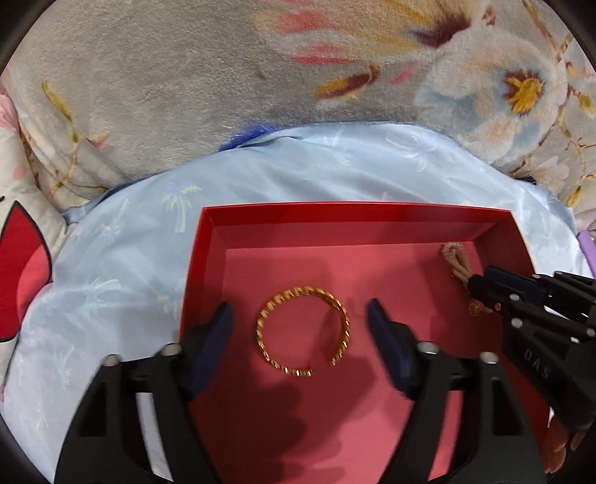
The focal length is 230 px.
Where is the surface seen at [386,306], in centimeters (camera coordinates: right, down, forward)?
(6.1, 4.5, 14.5)

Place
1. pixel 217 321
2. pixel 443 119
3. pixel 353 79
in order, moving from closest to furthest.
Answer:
pixel 217 321 → pixel 353 79 → pixel 443 119

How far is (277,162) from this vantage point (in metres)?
0.19

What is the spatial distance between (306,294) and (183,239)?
4.37 inches

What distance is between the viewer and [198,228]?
0.12 m

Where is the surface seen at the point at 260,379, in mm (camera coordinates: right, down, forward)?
(-23, 86, 123)

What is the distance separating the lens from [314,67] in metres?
0.14

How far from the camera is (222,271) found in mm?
156

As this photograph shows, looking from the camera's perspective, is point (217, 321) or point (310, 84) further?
point (310, 84)

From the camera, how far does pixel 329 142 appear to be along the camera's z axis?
0.613 ft

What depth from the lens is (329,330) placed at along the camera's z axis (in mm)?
139

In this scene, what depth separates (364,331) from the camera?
0.14 meters

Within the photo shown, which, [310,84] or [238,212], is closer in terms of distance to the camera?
[238,212]

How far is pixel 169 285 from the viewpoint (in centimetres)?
16.0

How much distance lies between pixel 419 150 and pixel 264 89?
0.15 m

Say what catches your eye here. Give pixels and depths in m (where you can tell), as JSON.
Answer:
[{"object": "gold open bangle", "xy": [304, 331]}, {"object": "grey floral blanket", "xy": [224, 75], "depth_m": 0.142}, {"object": "red tray", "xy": [354, 214], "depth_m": 0.139}]

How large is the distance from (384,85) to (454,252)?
0.15 m

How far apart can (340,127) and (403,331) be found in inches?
6.85
